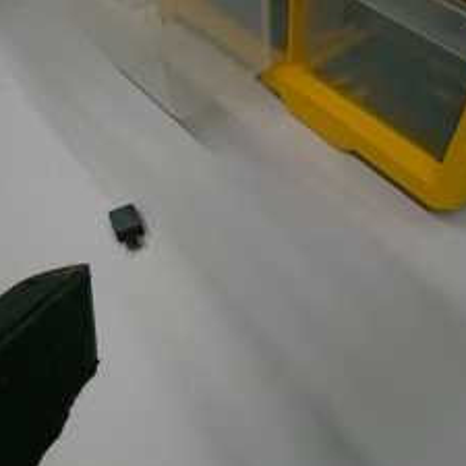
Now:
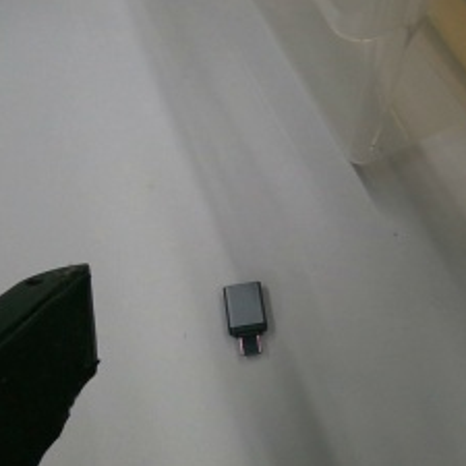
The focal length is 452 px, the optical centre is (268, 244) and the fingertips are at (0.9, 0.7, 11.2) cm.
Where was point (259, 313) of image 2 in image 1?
[135, 221]
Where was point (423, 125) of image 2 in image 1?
[214, 86]
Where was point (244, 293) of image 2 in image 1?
[123, 212]
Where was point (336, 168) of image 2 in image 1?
[172, 131]
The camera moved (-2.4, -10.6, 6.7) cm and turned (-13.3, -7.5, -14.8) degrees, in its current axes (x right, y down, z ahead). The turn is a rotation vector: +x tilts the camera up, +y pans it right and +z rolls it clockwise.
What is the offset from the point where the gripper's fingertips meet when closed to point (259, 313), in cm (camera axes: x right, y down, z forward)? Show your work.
Match in image 1: (135, 221)
Lens distortion: small
With the camera's turn undone = (135, 221) rotated by (13.3, 7.5, 14.8) degrees = (216, 89)
Parallax in y = 89 - 313 = -224 px
Pixels from centre = 89 - 244 = -155 px
Depth = (focal length × move down - pixels from centre × move ahead) / parallax = (452 × (-10.6) - (-155) × 6.7) / (-224) = (-4791.2 - (-1038.5)) / (-224) = -3752.7 / (-224) = 16.8 cm
Right of the camera = (x - centre x) × depth / focal length = (259 - 268) × 16.8 / 452 = -0.3 cm
Down from the camera = (y - centre y) × depth / focal length = (313 - 244) × 16.8 / 452 = 2.6 cm
From the fingertips = (right, down, depth) - fingertips = (-0.3, 2.6, 16.8) - (0.9, 0.7, 11.2) = (-1.2, 1.9, 5.6) cm
Between the fingers? no
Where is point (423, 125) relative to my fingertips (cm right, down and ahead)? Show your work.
Match in image 1: (214, 86)
Lens distortion: small
With the camera's turn undone = (214, 86) rotated by (13.3, 7.5, 14.8) degrees = (332, -45)
Parallax in y = -45 - 125 = -170 px
Pixels from centre = -45 - 244 = -289 px
Depth = (focal length × move down - pixels from centre × move ahead) / parallax = (452 × (-10.6) - (-289) × 6.7) / (-170) = (-4791.2 - (-1936.3)) / (-170) = -2854.9 / (-170) = 16.8 cm
Right of the camera = (x - centre x) × depth / focal length = (423 - 268) × 16.8 / 452 = 5.8 cm
Down from the camera = (y - centre y) × depth / focal length = (125 - 244) × 16.8 / 452 = -4.4 cm
From the fingertips = (right, down, depth) - fingertips = (5.8, -4.4, 16.8) - (0.9, 0.7, 11.2) = (4.9, -5.1, 5.6) cm
Between the fingers? no
